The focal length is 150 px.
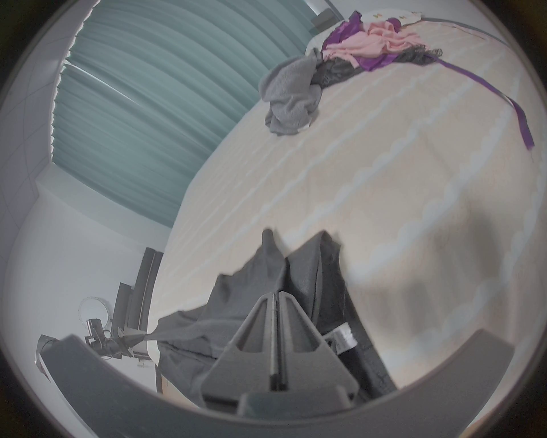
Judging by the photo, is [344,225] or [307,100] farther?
[307,100]

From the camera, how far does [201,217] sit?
496 millimetres

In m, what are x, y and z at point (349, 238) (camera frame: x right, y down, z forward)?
(0.073, 0.019, 0.130)

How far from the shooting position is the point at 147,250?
1.758 meters

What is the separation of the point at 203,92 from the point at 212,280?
159.4cm

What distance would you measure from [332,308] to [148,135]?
2.061 metres

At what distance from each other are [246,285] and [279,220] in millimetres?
101

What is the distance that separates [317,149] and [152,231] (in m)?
2.695

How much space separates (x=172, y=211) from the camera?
2060 millimetres

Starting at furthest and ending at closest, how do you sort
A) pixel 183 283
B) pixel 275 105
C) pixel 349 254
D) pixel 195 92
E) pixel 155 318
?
pixel 195 92, pixel 155 318, pixel 183 283, pixel 275 105, pixel 349 254

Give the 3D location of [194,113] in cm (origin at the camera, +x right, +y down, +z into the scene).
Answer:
(-78.4, -104.1, 116.0)

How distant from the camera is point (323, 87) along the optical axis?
29.9cm

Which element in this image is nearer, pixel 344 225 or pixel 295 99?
pixel 344 225

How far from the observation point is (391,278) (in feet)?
0.302

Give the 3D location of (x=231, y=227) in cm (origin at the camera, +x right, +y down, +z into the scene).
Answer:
(-8.8, 1.7, 30.1)

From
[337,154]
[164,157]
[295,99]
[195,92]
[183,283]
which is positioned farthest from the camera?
[164,157]

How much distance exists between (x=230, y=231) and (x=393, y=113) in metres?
0.340

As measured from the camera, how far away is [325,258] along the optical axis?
0.409 feet

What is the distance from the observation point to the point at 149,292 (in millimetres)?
1503

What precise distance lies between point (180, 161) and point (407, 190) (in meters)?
1.985

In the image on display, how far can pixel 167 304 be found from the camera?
43.6 centimetres

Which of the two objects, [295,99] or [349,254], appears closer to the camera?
[349,254]

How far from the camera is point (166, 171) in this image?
1566mm
